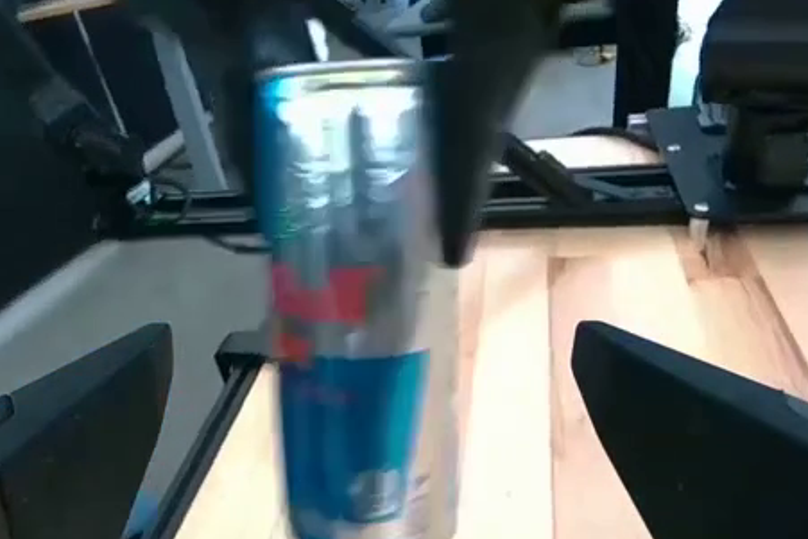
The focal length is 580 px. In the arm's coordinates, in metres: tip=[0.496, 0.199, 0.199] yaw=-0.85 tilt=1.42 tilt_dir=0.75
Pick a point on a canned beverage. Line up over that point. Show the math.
Canned beverage: pixel (368, 375)
Where the gripper would land: (417, 537)
Gap right in the picture ≈ -0.005 m
Gap up in the picture ≈ 0.016 m
Picture right, in the arm's axes = (cos(yaw), sin(yaw)) = (cos(-0.85), sin(-0.85)) = (0.660, -0.751)
Picture up, in the arm's axes = (-sin(yaw), cos(yaw)) = (0.751, 0.660)
Move = gap right × picture right + gap up × picture up = -0.005 × (0.660, -0.751) + 0.016 × (0.751, 0.660) = (0.009, 0.014) m
Target = tip + move = (0.496, 0.199) + (0.009, 0.014) = (0.505, 0.213) m
Length of the move = √(0.009² + 0.014²) = 0.017 m
Already lined up (within 0.02 m)? 0.017 < 0.02, so yes
